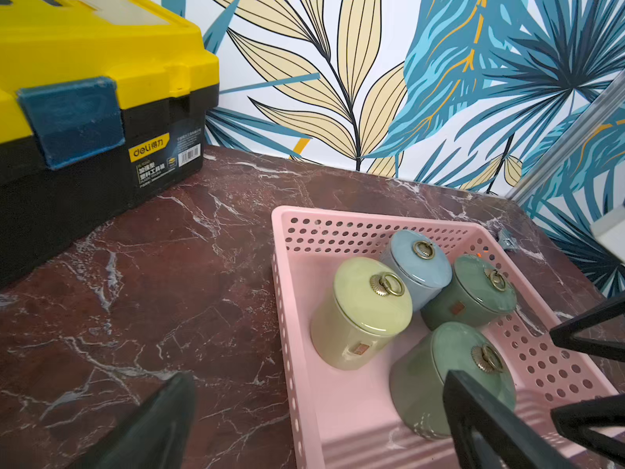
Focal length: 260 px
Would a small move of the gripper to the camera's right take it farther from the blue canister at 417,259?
No
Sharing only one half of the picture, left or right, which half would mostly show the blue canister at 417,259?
Right
